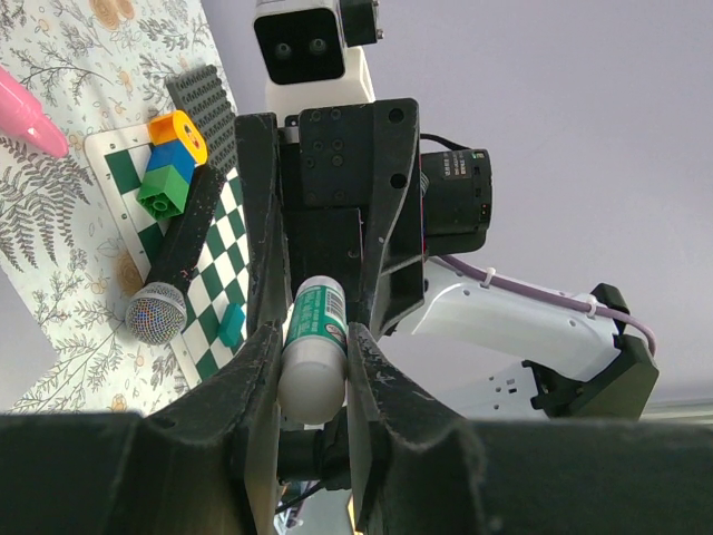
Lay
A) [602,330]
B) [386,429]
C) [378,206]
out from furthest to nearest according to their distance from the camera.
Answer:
[602,330] → [378,206] → [386,429]

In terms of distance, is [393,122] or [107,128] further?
[107,128]

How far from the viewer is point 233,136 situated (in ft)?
2.14

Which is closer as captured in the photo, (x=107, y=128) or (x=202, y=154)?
(x=107, y=128)

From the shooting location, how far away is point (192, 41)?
613mm

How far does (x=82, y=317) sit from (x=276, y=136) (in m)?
0.23

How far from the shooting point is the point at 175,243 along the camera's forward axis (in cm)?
44.0

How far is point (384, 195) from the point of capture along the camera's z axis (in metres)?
0.22

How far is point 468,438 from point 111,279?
41.5 cm

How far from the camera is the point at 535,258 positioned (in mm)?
780

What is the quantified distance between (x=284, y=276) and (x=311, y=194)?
0.169 feet

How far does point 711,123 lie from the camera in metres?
0.67

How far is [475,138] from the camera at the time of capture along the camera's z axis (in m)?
0.72

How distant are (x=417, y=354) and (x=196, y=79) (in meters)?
0.59

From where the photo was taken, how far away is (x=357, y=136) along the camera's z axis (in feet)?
0.79

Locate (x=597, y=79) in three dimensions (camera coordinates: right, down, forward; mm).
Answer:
(323, -253, 669)

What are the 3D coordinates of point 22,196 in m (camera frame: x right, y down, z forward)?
(-0.237, -0.050, 0.322)
